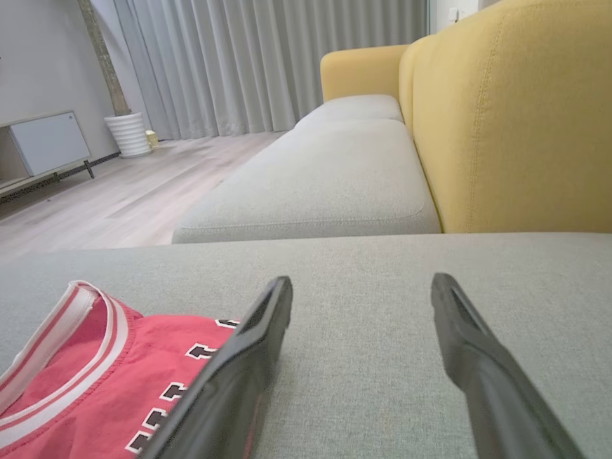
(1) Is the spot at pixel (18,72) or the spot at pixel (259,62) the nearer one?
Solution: The spot at pixel (18,72)
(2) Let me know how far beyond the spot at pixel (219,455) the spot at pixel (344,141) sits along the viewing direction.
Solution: Roughly 1.06 m
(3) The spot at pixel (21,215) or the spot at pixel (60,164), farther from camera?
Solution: The spot at pixel (60,164)
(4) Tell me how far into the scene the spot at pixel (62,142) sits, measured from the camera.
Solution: Roughly 2.65 m
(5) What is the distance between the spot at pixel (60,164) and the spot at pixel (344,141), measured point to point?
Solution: Roughly 2.34 m
